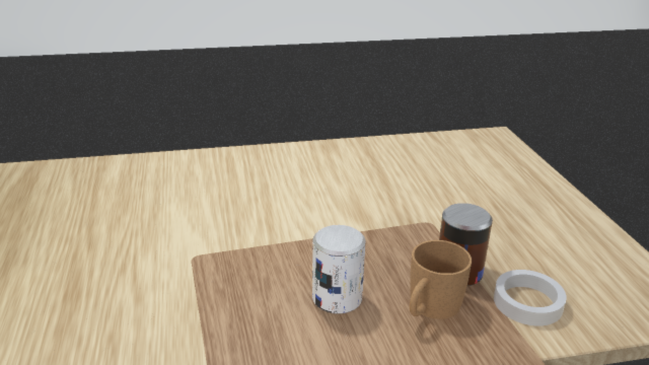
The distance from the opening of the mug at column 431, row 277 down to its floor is 8cm.
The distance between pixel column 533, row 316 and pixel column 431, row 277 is 16cm.
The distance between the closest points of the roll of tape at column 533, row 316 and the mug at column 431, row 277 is 5cm.
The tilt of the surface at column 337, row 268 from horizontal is 90 degrees.
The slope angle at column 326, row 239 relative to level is 0 degrees.
